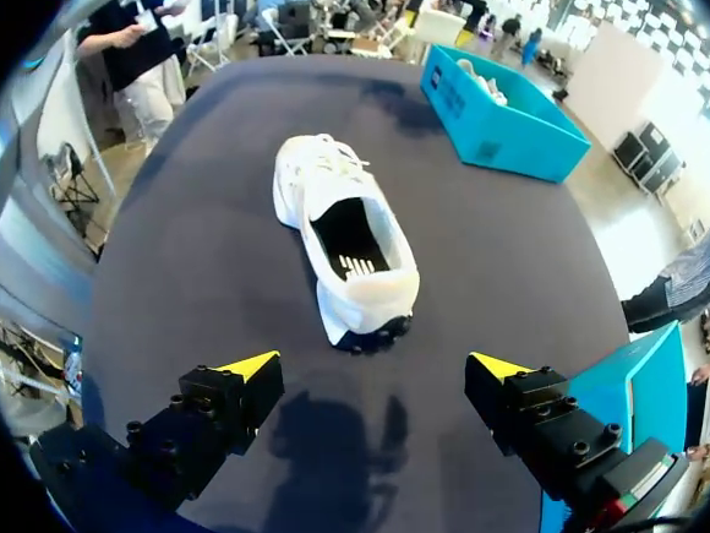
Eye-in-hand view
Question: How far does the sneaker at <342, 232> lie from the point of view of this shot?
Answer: Approx. 26.9 cm.

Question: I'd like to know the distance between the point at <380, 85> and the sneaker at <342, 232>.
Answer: Approx. 52.6 cm.

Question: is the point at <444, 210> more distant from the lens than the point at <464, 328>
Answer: Yes.

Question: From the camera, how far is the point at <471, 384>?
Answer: Approx. 9.8 cm.

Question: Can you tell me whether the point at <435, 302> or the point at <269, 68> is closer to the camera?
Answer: The point at <435, 302>.

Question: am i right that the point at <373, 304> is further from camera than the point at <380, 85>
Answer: No.

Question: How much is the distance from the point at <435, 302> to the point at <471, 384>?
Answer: Approx. 20.0 cm.

